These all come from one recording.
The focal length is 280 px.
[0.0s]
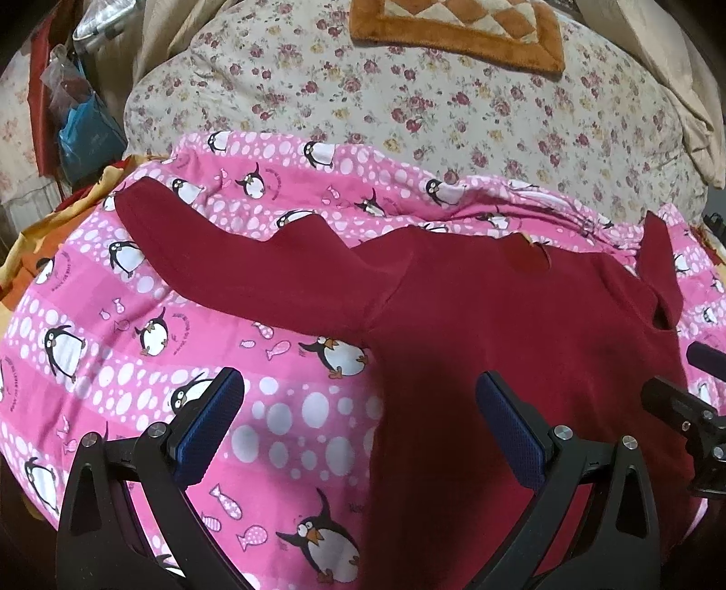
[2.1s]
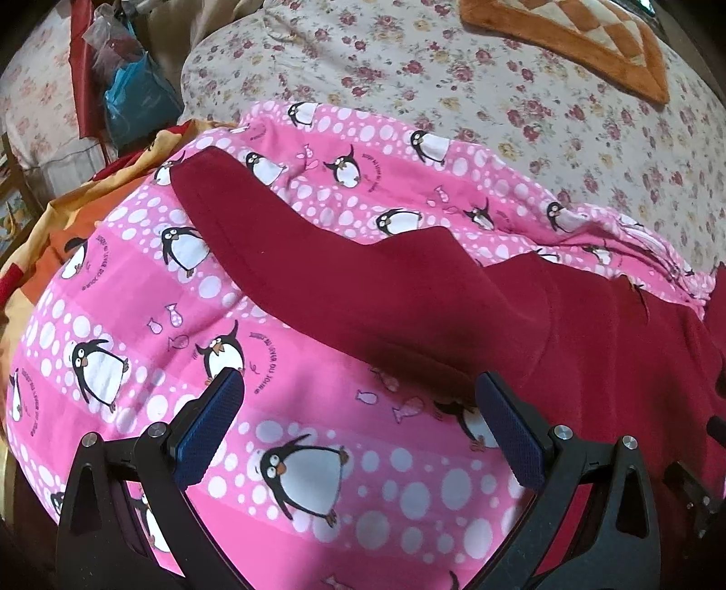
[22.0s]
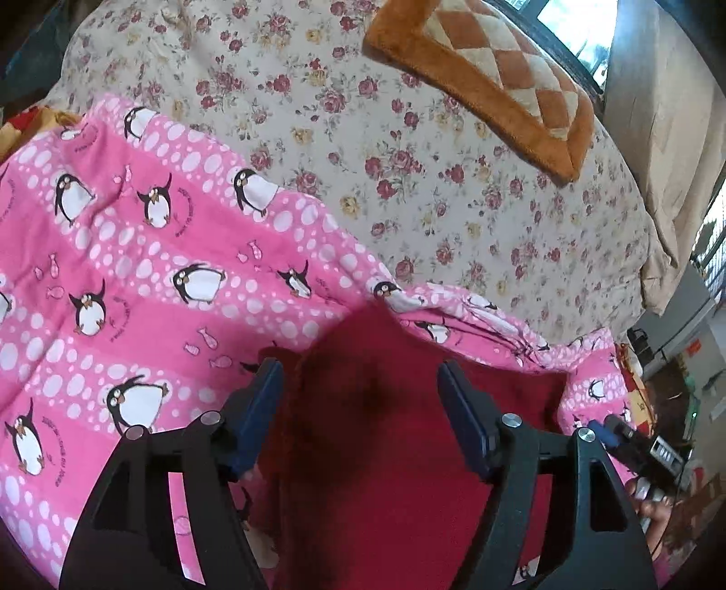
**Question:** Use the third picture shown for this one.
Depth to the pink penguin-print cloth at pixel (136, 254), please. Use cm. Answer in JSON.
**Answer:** {"estimate_cm": 21.4}

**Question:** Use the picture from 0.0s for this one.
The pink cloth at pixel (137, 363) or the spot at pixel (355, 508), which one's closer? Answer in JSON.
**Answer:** {"estimate": "spot at pixel (355, 508)"}

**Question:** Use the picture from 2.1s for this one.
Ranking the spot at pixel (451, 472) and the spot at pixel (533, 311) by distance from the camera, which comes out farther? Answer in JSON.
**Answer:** {"estimate": "spot at pixel (533, 311)"}

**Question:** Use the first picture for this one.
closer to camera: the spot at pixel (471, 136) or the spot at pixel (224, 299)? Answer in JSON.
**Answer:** {"estimate": "spot at pixel (224, 299)"}

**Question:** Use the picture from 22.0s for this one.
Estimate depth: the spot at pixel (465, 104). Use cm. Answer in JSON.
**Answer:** {"estimate_cm": 28.8}

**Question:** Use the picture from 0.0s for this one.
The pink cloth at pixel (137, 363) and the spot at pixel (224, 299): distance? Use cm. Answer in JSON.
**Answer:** {"estimate_cm": 11.1}

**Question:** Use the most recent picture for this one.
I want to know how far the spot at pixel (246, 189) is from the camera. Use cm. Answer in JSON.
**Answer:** {"estimate_cm": 25.8}

